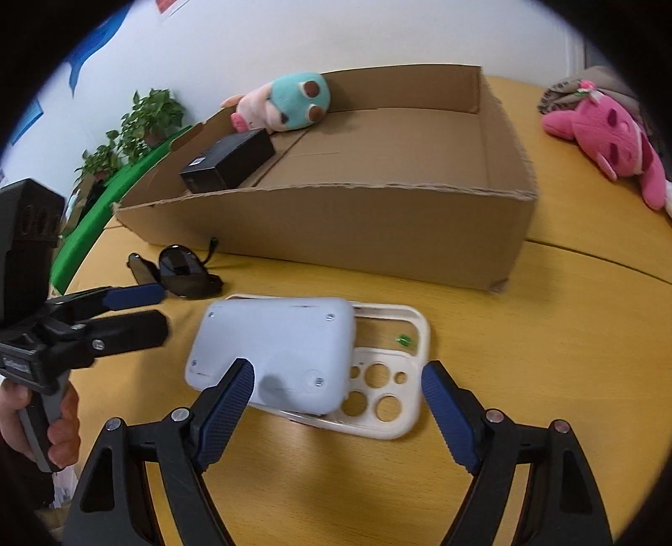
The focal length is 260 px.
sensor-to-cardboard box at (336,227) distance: 6 in
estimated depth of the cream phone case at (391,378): 5 in
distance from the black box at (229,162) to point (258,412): 11 in
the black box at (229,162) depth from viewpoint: 10 in
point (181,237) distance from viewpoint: 9 in
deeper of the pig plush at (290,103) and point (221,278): The pig plush at (290,103)
